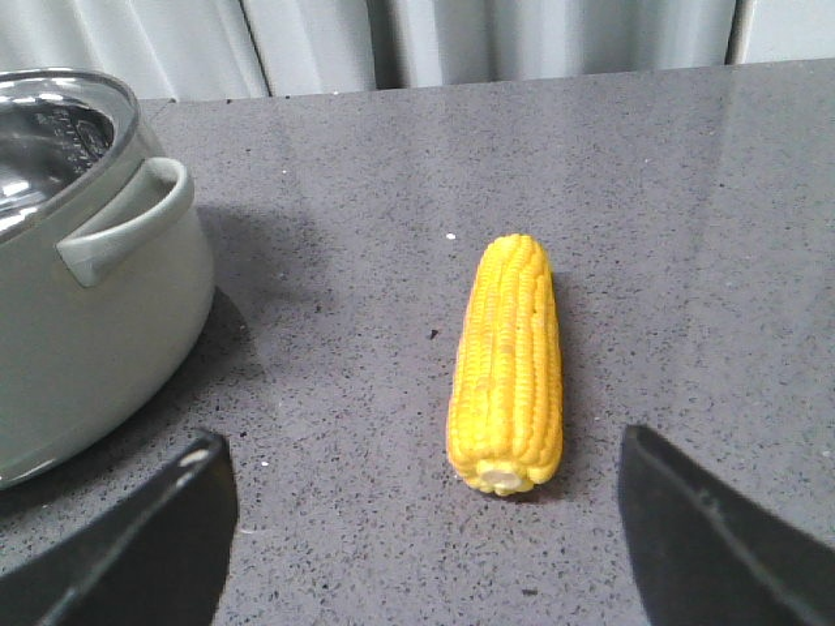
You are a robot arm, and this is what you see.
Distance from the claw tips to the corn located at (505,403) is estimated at 16.2 cm.
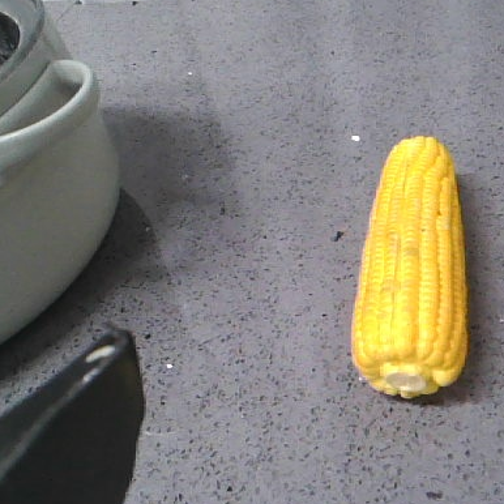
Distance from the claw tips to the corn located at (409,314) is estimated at 15.9 cm.
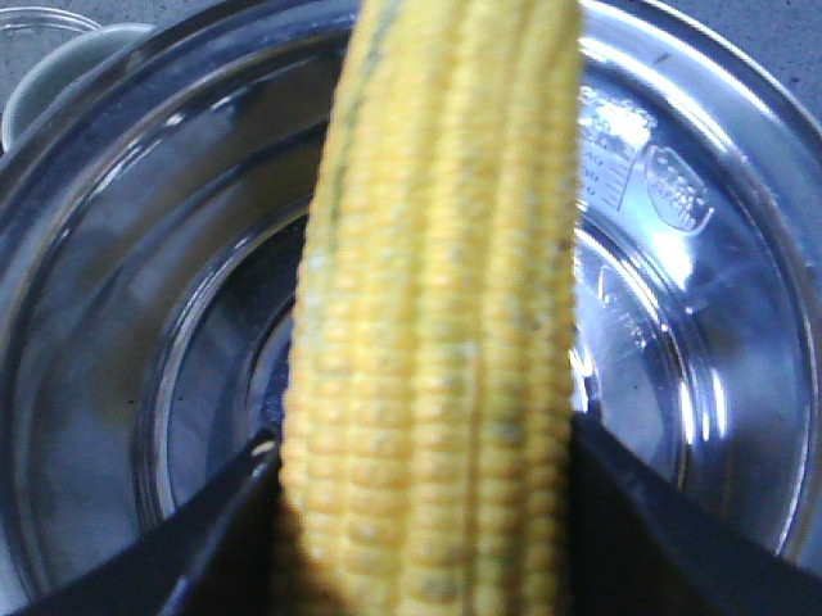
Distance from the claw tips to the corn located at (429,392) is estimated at 3.0 cm.
